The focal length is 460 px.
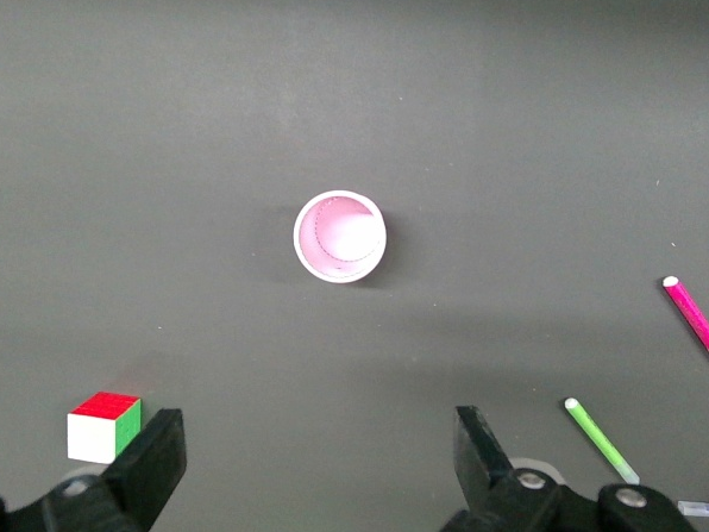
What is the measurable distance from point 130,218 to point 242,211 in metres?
0.14

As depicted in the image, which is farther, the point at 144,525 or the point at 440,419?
the point at 440,419

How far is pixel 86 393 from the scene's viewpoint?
0.60 metres

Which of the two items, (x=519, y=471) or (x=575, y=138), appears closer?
(x=519, y=471)

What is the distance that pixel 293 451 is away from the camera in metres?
0.59

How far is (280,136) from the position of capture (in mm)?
531

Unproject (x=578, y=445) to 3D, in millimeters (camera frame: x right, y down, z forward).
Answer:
(273, 219, 561)

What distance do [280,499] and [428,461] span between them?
0.20 metres

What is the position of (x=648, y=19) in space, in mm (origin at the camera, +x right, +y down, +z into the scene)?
(309, -259, 482)

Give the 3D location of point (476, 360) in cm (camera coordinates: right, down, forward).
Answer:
(14.6, 11.3, 55.4)

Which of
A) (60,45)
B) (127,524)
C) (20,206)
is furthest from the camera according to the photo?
(20,206)

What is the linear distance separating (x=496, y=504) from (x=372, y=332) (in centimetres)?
46.1

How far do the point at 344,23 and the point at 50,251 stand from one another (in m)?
0.46

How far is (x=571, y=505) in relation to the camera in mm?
103

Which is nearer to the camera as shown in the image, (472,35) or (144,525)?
(144,525)

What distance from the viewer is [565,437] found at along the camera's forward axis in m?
0.56

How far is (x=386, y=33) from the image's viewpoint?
50.4 cm

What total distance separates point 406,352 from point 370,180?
0.689 ft

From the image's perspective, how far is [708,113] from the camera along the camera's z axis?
49.2cm

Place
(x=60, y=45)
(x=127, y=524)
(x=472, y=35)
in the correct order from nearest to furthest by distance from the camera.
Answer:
(x=127, y=524) → (x=472, y=35) → (x=60, y=45)

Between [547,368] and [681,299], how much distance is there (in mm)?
164

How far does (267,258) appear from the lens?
21.82 inches

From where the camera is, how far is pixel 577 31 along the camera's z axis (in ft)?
1.60
